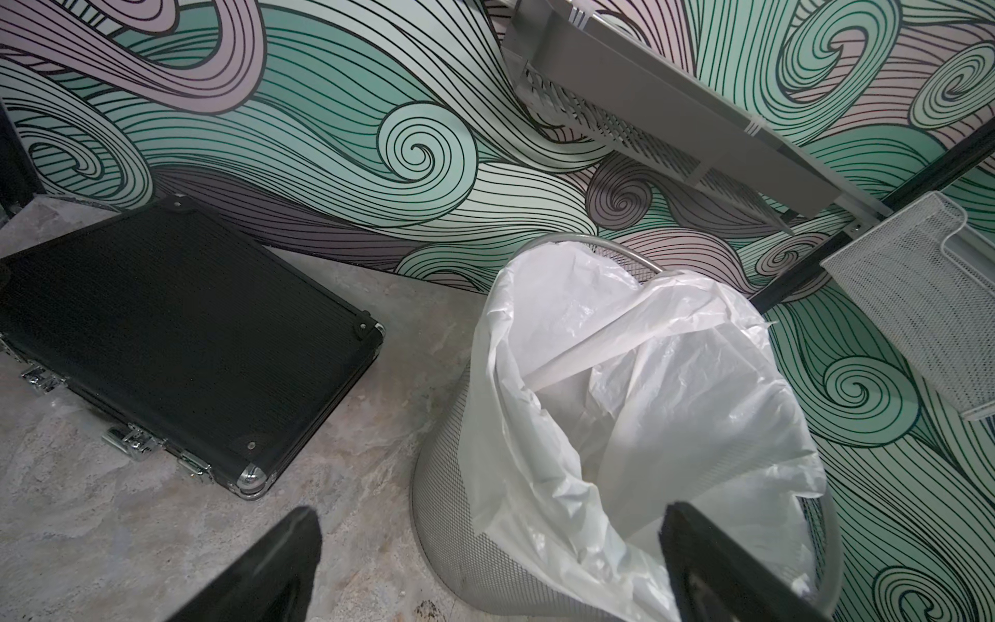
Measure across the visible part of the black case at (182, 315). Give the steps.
True size ≈ 21.5 cm
Opposite edges: (115, 418), (238, 232)
Size in the image = √((238 - 115)² + (418 - 232)²) = 223 px
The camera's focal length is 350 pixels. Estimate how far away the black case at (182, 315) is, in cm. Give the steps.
Distance = focal length × true size / size in the image = 350 × 21.5 / 223 = 33.7 cm
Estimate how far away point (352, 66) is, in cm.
38.9
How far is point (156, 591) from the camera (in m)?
0.276
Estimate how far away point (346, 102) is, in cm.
41.4
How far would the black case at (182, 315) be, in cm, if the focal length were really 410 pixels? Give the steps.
Distance = focal length × true size / size in the image = 410 × 21.5 / 223 = 39.5 cm
